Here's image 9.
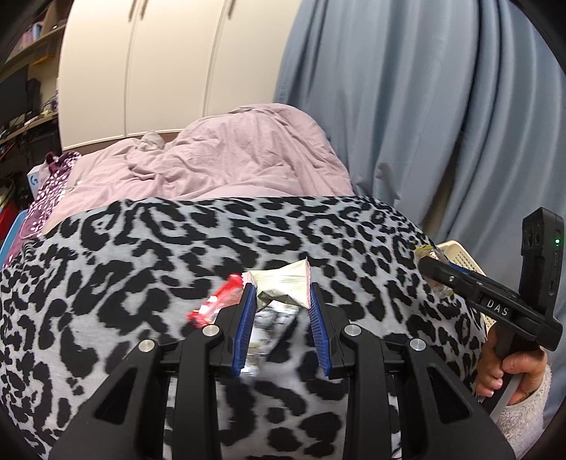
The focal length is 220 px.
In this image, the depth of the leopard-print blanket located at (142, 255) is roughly 20 centimetres.
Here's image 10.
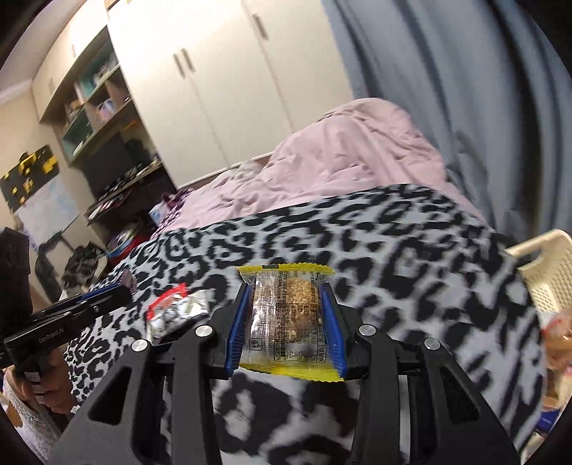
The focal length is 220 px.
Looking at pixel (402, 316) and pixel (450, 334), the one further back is pixel (402, 316).
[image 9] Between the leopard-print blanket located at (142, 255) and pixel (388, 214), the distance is 42 centimetres.
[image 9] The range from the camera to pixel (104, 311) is 14 centimetres.
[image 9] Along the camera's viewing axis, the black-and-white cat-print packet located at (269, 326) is 17 centimetres out.
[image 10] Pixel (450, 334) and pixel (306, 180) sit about 67 centimetres from each other.
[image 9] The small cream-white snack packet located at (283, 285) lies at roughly 12 centimetres from the camera.
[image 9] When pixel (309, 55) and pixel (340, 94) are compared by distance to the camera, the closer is pixel (340, 94).
